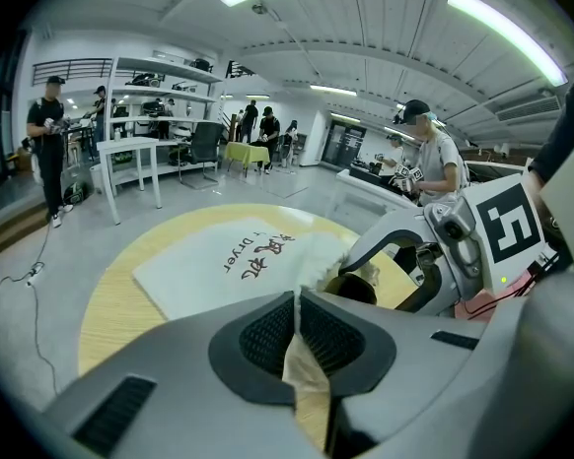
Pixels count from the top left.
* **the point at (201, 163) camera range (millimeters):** 2508
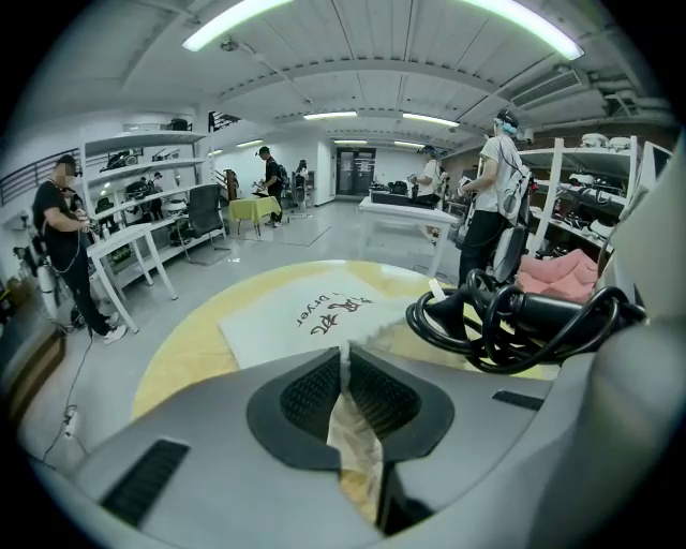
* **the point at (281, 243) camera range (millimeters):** 2454
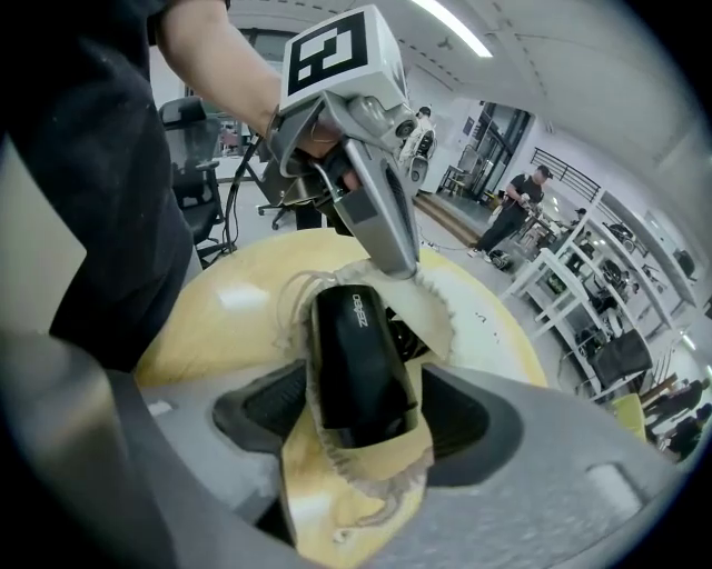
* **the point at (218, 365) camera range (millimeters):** 122
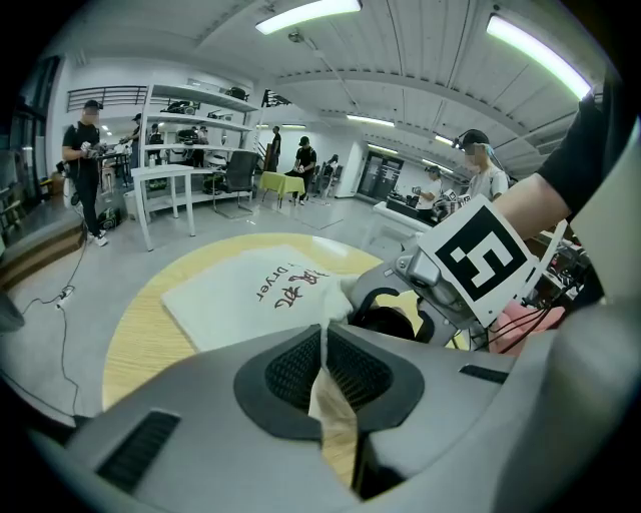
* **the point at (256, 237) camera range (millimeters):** 355
